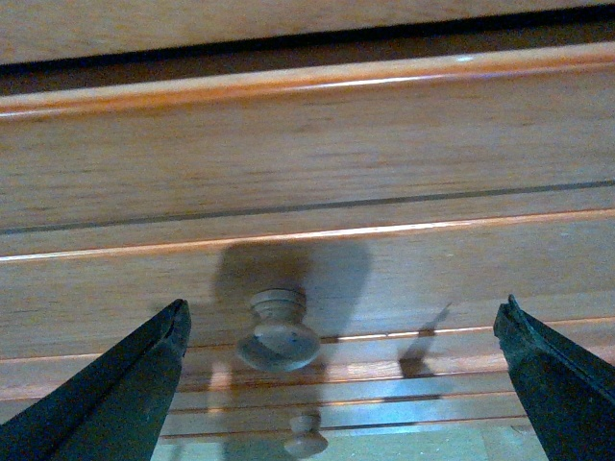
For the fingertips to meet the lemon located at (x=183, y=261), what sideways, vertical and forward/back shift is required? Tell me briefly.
I don't see the lemon anywhere in the frame.
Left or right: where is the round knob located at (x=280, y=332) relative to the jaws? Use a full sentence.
In the photo, the round knob located at (x=280, y=332) is found to the left of the gripper.
